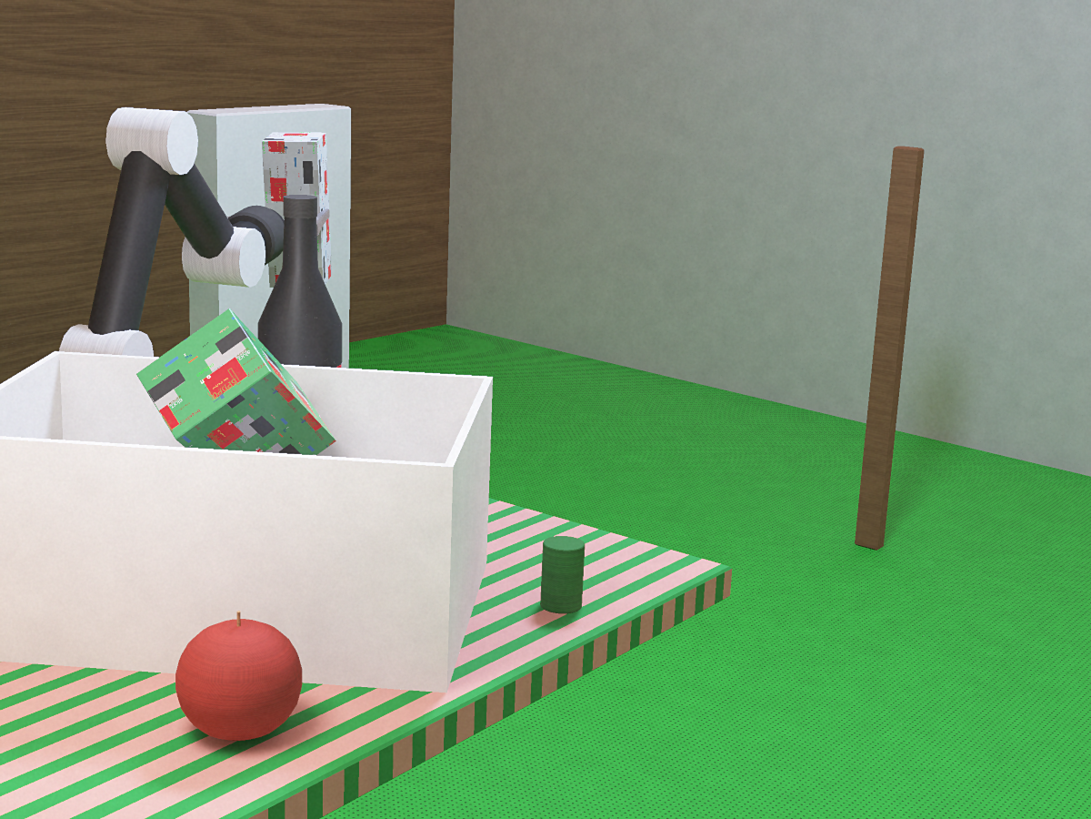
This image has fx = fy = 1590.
Along the camera's viewing axis, the cylinder at pixel (562,574) is 1.28 meters out.
Between the box at pixel (233,394) and the spot at (398,417), the greater distance from the camera belongs to the spot at (398,417).
The camera sees the spot at (225,241) at a depth of 1.79 meters.
Measured in 3D, the distance from the cylinder at pixel (562,574) to the box at pixel (233,394) is 0.30 meters.
The distance from the camera to the spot at (519,208) comes out to 5.14 meters.
The spot at (198,369) appears at a camera distance of 1.19 meters.
